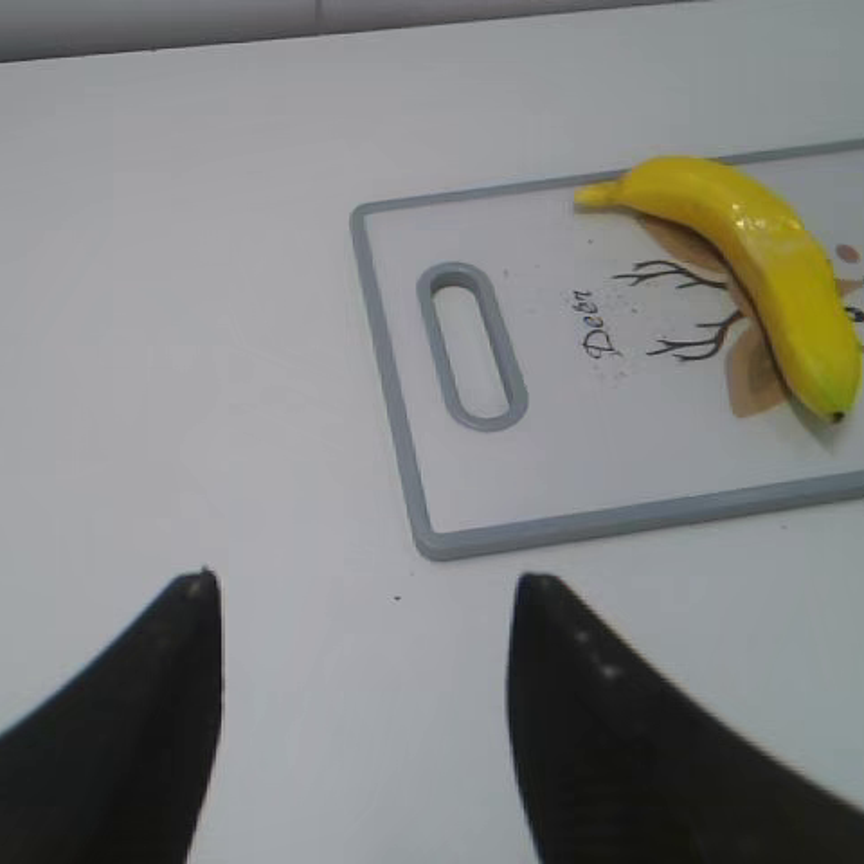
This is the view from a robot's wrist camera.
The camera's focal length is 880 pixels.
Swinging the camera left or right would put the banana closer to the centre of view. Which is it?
right
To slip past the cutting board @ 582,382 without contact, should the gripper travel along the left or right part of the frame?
left
